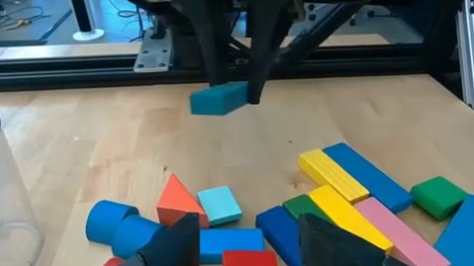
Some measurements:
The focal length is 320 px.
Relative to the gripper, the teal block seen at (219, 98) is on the left.
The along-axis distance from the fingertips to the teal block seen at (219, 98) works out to 4.5 in.
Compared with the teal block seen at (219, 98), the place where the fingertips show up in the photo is lower.
